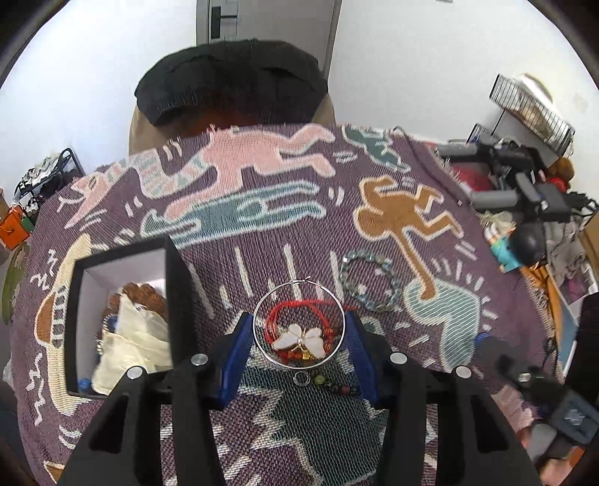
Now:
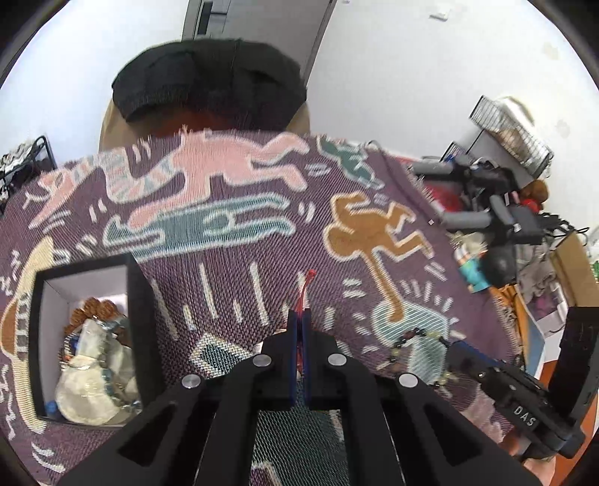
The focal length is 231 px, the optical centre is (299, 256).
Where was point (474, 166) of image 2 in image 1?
[498, 146]
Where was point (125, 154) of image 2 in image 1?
[157, 155]
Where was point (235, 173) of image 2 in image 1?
[265, 164]
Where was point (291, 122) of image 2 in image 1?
[315, 114]
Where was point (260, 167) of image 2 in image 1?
[289, 157]
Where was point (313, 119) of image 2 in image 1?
[336, 110]
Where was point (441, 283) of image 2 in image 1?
[472, 262]
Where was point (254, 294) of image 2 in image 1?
[288, 273]
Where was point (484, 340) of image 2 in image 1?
[516, 321]
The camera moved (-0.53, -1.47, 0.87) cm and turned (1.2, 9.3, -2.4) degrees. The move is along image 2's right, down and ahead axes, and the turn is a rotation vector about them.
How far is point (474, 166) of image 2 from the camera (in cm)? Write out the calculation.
In image 1: (498, 146)
Lens distortion: too large to triangulate
Depth by eye ≈ 36.7 cm
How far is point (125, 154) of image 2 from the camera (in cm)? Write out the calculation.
In image 1: (157, 155)
Lens distortion: too large to triangulate
Depth by eye ≈ 23.7 cm
